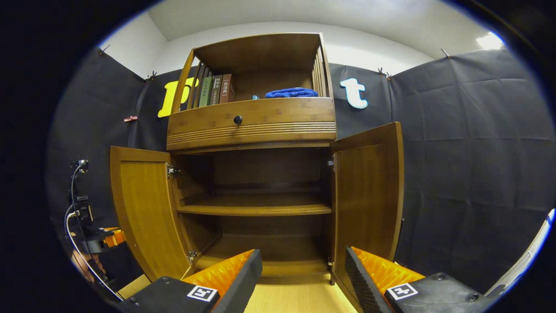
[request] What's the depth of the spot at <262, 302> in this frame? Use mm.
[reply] 417 mm
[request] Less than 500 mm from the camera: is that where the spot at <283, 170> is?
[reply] no
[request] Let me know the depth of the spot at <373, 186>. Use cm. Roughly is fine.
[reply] 28 cm
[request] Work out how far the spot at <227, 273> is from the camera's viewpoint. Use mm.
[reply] 94 mm
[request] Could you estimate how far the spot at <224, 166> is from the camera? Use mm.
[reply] 918 mm
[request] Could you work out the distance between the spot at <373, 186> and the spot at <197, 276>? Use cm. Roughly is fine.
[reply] 31 cm
